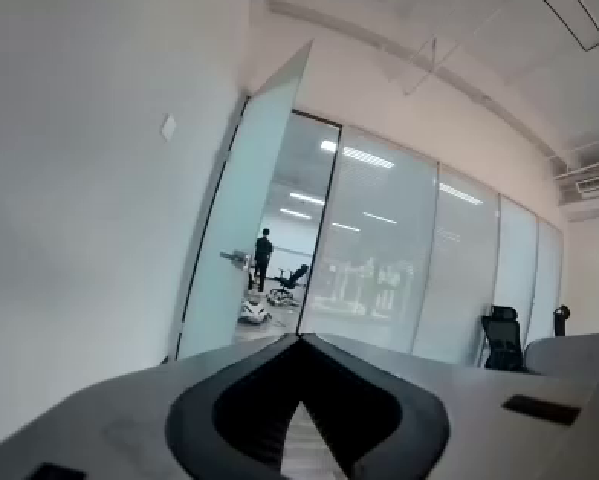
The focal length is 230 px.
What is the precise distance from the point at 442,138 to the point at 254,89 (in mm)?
2004

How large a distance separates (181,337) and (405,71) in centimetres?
342.3

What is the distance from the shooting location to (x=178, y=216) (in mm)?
1236

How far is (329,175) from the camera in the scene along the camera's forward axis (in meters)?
1.896

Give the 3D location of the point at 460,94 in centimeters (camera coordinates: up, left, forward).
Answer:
(180.3, -205.4, 224.9)

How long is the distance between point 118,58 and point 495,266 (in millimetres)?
3466

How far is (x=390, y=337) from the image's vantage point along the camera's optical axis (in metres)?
1.967

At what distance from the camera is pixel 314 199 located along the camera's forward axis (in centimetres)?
188.2

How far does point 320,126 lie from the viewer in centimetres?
190.7

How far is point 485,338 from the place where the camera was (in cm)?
223.7

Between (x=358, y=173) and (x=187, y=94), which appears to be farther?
(x=358, y=173)

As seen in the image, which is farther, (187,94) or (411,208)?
(411,208)

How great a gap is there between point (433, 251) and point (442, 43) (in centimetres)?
209.2

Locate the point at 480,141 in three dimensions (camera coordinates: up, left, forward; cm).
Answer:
(117.3, -224.0, 227.8)

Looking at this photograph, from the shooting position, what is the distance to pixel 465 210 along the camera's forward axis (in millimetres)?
2192

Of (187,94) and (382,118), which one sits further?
(382,118)

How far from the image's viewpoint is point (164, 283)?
1.264m
